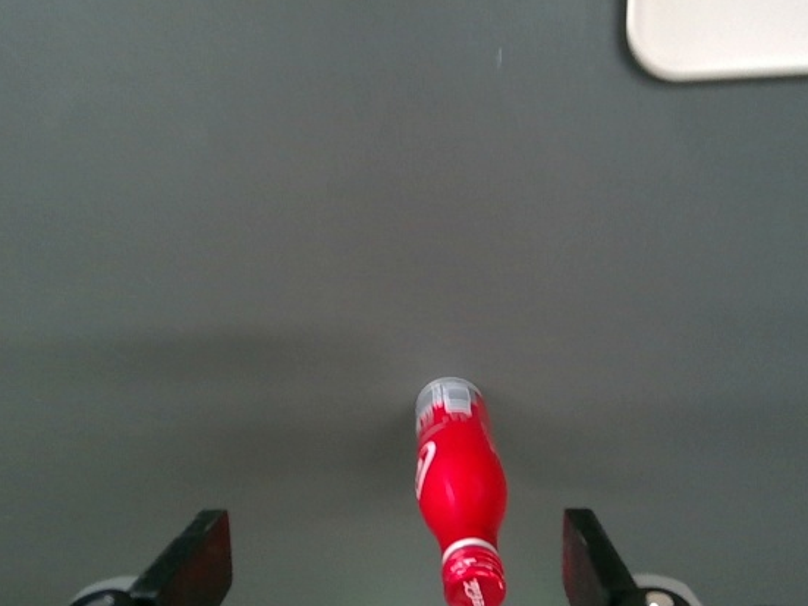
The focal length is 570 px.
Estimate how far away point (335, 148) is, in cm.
36.1
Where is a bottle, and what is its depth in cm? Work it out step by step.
Location: (458, 504)
Edges: (417, 497), (506, 497)
Apparent span = 506 - 417 = 89 px
Physical span ≈ 4.8 cm
Distance = focal length × physical span / apparent span = 570 × 4.8 / 89 = 30.7 cm
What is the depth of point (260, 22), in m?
0.338
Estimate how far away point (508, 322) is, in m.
0.401
